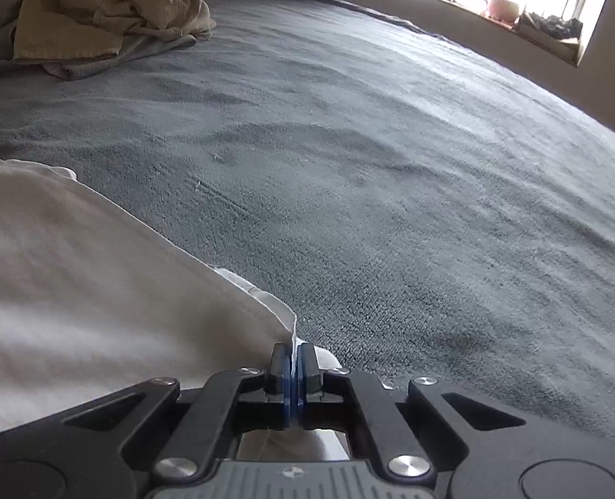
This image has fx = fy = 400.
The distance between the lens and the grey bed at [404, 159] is 0.373 meters.
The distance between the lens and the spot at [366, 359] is 0.193 meters.
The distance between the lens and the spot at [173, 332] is 0.151 meters.
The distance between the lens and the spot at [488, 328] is 0.226 meters.
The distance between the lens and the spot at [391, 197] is 0.316 meters.
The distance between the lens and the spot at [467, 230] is 0.308 meters.
